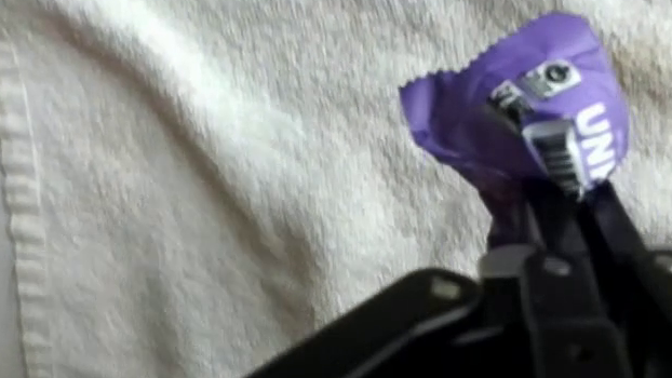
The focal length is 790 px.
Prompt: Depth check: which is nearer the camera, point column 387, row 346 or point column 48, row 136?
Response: Point column 387, row 346

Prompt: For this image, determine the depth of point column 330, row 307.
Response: Approximately 308mm

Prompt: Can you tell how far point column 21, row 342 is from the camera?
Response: Approximately 371mm

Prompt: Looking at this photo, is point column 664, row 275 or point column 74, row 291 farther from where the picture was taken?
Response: Point column 74, row 291

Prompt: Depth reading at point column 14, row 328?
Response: Approximately 370mm

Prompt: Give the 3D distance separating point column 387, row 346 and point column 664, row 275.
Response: Approximately 47mm

